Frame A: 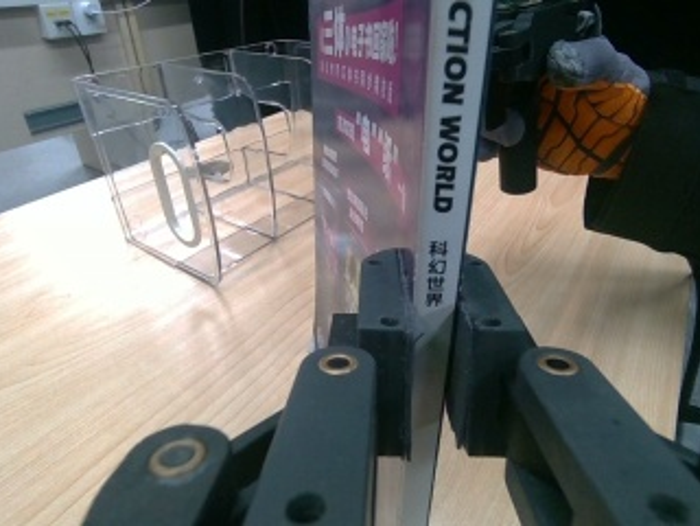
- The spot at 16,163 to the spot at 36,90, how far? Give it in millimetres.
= 949
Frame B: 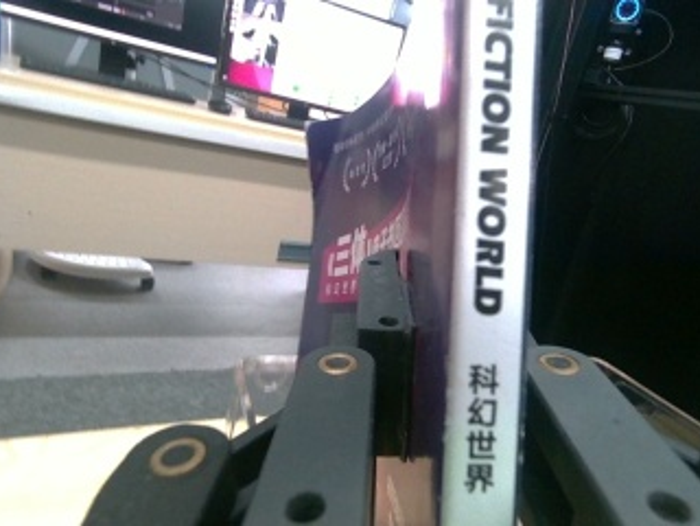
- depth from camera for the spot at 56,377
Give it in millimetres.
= 1304
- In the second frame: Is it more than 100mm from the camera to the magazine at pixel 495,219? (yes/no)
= No.
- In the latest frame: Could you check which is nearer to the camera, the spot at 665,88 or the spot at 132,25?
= spot at 665,88
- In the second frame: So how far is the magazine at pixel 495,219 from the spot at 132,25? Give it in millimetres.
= 1747
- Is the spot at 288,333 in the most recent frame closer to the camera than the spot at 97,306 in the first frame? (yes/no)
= No.
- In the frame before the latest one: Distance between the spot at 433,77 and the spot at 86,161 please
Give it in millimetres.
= 2428
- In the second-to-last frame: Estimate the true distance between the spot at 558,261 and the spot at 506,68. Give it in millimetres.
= 246
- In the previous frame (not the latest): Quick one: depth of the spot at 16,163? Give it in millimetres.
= 2187
